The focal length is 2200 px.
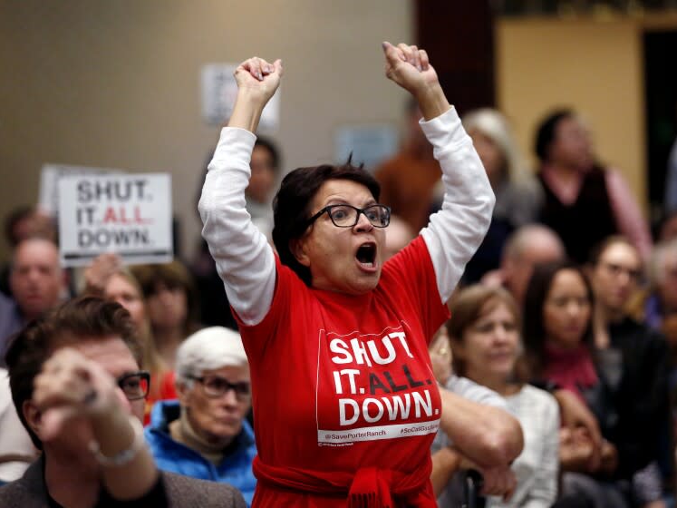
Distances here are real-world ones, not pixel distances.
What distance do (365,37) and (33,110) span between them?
10.2 feet

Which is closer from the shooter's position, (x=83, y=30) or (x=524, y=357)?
(x=524, y=357)

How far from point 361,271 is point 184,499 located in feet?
2.65

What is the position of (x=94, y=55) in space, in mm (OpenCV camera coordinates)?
(-1421, -1154, 12818)

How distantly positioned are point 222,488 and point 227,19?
8912 millimetres

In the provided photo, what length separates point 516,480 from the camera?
22.8 ft

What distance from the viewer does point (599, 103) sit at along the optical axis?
68.2ft

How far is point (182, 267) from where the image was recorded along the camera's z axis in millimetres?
10617

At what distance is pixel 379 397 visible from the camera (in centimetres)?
526

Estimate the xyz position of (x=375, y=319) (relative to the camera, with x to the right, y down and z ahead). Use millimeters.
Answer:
(94, 167, 5591)

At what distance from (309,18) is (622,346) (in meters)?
5.58

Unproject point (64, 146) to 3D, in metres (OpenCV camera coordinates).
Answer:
(-1.75, -0.69, 14.10)

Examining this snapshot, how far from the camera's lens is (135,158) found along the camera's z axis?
14665 mm

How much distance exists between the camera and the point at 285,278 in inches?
214

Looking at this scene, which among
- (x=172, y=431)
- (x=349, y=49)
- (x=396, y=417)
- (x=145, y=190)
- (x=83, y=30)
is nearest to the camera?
(x=396, y=417)

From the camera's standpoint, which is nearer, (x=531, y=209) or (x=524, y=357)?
(x=524, y=357)

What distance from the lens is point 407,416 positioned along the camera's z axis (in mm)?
5309

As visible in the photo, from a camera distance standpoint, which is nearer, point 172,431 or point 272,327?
point 272,327

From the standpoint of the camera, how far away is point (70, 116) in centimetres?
1365

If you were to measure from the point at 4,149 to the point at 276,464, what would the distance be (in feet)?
29.8

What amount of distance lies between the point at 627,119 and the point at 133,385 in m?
16.2

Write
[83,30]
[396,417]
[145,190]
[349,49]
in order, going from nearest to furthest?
[396,417] → [145,190] → [83,30] → [349,49]

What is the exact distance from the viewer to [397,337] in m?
5.54
